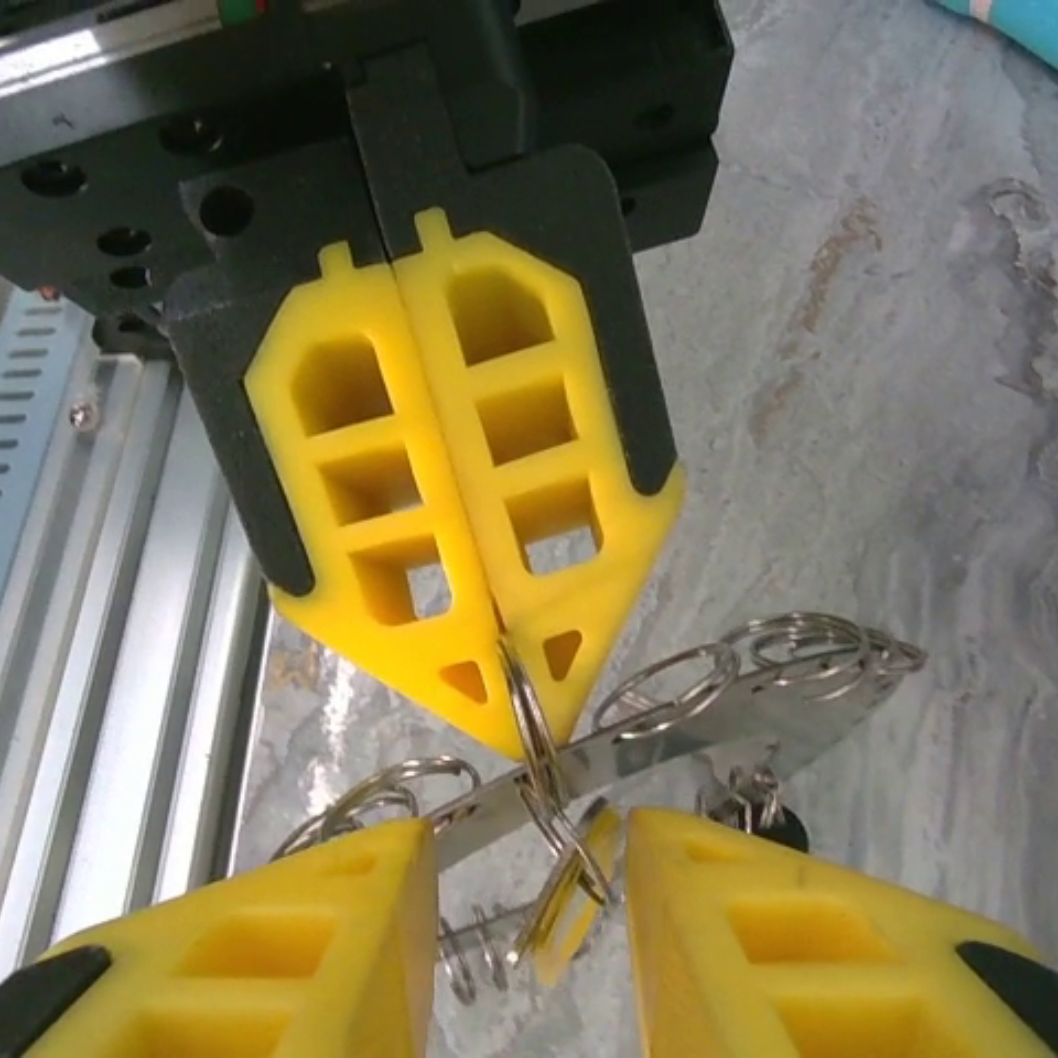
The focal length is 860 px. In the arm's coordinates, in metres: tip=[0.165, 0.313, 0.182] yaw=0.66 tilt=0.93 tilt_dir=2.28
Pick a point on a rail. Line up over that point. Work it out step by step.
Rail: at (80, 552)
Going straight down, the gripper lands at: (569, 934)
Offset right in the picture: about -0.172 m
Offset up in the picture: about 0.127 m
Picture right, in the arm's axes = (cos(yaw), sin(yaw)) = (cos(0.66), sin(0.66)) = (0.790, 0.613)
Picture up, in the arm's axes = (-sin(yaw), cos(yaw)) = (-0.613, 0.790)
Move = offset right * picture right + offset up * picture up = -0.172 * (0.790, 0.613) + 0.127 * (-0.613, 0.790) = (-0.214, -0.005) m
Goal = tip + move = (0.165, 0.313) + (-0.214, -0.005) = (-0.049, 0.308) m
Length of the move = sqrt((-0.214)^2 + (-0.005)^2) = 0.214 m
Lined up before moving (within 0.02 m)? 0.214 >= 0.02, so no
